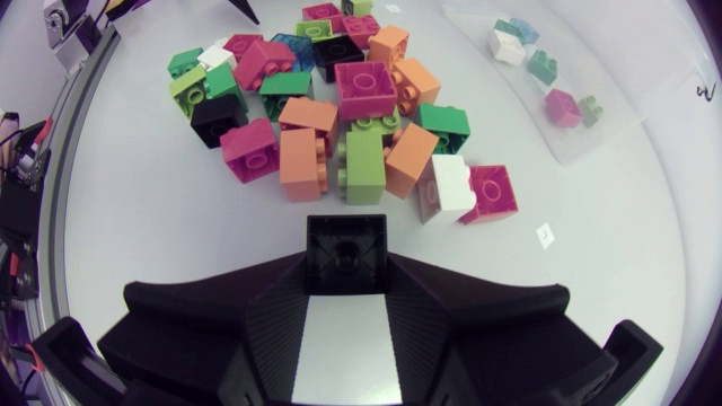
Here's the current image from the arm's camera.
[INFO] camera depth of pixel x=402, y=290: 0.073 m
[INFO] camera depth of the black square brick @ x=346, y=241: 0.094 m
[INFO] camera depth of pixel x=282, y=232: 0.146 m
[INFO] camera depth of pixel x=410, y=68: 0.158 m
[INFO] camera depth of pixel x=216, y=128: 0.151 m
[INFO] camera depth of pixel x=355, y=297: 0.134 m
